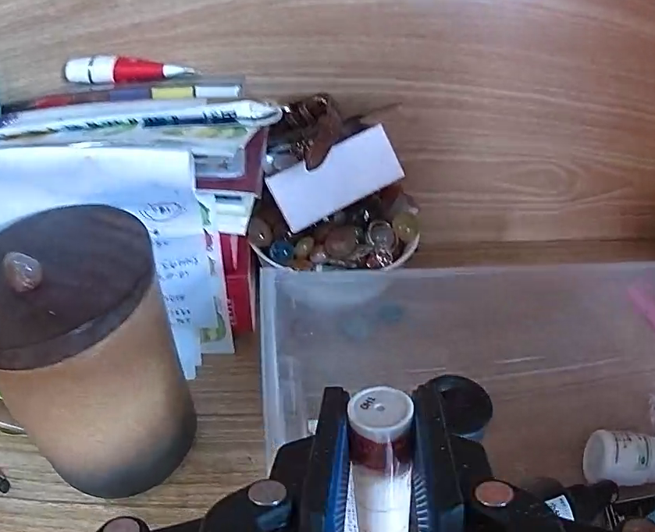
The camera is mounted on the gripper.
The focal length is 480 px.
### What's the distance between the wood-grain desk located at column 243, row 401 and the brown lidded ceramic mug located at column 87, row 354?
124 mm.

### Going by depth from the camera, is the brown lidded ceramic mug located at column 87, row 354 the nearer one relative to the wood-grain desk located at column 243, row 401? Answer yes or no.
Yes.

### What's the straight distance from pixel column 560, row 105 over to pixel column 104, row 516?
398 mm.

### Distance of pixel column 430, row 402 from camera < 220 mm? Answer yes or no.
Yes.

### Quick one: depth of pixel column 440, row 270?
232 mm.

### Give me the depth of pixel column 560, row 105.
322 mm.

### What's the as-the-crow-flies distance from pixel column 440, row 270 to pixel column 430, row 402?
133 mm.

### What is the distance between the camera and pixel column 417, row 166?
344 mm.

